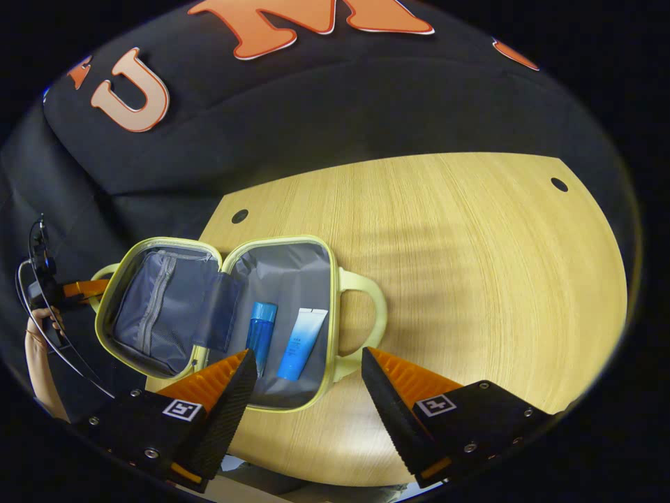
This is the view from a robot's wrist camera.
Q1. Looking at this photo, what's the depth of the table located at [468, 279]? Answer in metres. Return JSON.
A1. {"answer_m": 0.299}

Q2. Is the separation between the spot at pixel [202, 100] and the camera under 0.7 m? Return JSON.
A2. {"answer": true}

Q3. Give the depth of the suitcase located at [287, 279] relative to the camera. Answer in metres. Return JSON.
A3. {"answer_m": 0.370}

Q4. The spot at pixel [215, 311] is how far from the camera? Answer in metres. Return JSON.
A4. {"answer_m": 0.303}

